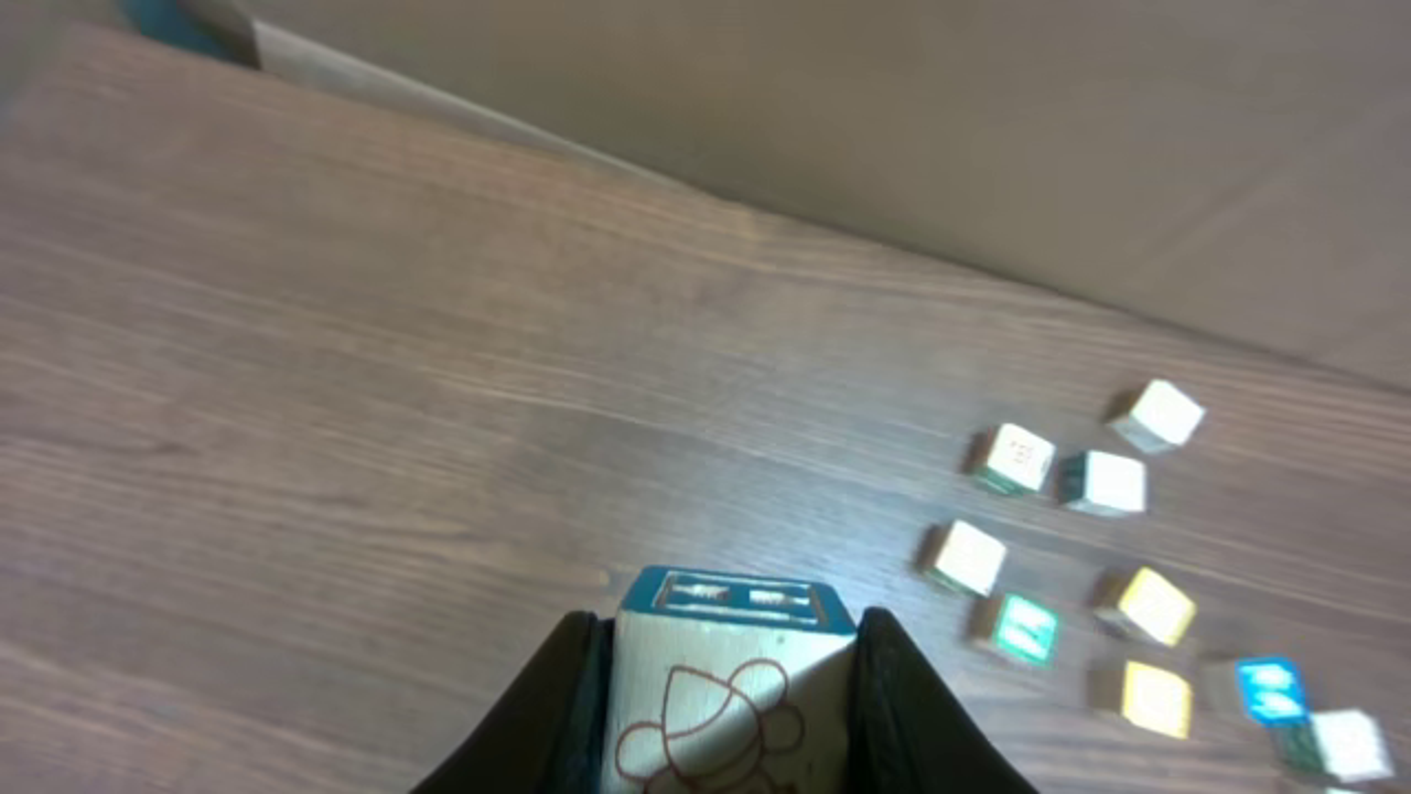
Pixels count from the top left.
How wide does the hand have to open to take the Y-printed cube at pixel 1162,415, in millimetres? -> Around 40 mm across.
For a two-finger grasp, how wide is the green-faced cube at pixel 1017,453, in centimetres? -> Looks like 3.8 cm.
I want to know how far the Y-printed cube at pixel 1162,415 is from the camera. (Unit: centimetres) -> Maybe 42.6 cm.
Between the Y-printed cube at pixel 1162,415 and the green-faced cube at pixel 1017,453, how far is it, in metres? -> They're about 0.097 m apart.
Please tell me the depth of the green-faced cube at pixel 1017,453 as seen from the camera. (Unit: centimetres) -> Its depth is about 41.3 cm.
